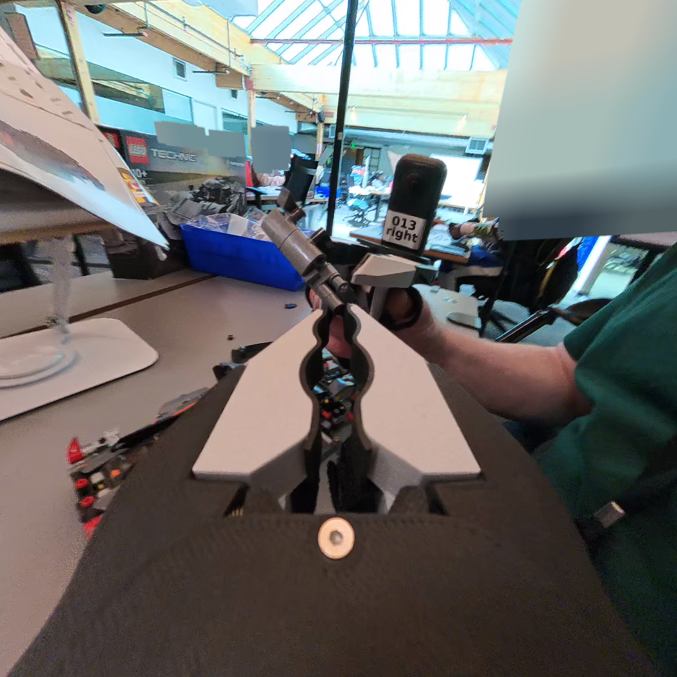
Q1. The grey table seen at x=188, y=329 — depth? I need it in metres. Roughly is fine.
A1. The depth is 0.45 m.

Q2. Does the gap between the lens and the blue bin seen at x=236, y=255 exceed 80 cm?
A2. No

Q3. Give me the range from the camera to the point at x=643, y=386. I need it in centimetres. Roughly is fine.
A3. Approximately 21 cm.

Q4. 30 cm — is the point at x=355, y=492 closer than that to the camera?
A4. Yes

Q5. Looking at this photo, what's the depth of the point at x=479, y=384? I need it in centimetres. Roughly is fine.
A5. Around 34 cm.

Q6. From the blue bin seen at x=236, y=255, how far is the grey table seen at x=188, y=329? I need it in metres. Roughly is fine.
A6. Looks like 0.25 m.

